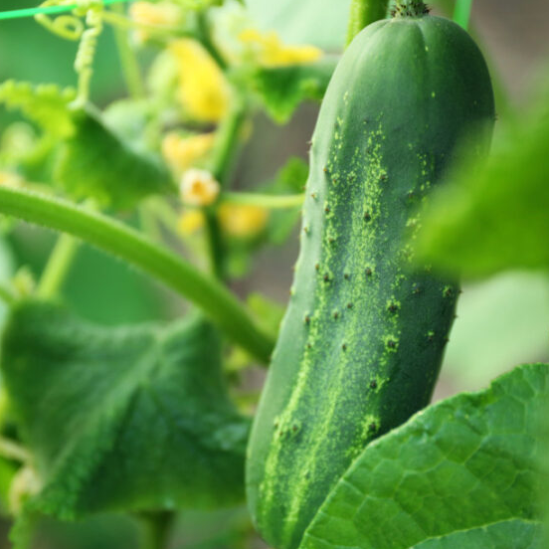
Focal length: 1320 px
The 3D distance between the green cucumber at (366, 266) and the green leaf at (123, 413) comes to 10.2 centimetres.
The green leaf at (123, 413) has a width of 7.6 centimetres.
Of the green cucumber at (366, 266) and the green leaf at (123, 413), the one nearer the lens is the green cucumber.
